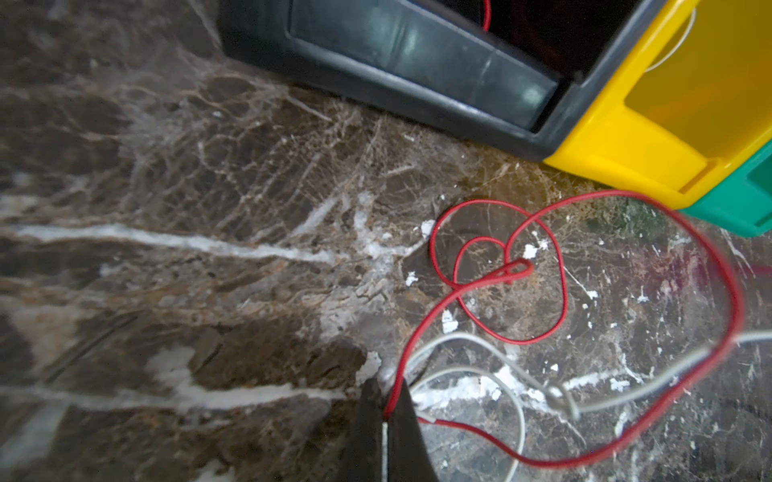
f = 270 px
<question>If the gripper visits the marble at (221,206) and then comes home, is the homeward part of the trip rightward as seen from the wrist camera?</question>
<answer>yes</answer>
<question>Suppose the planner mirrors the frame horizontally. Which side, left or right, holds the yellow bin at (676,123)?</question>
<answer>left</answer>
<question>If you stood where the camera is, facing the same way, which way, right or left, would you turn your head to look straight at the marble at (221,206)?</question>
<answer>left</answer>
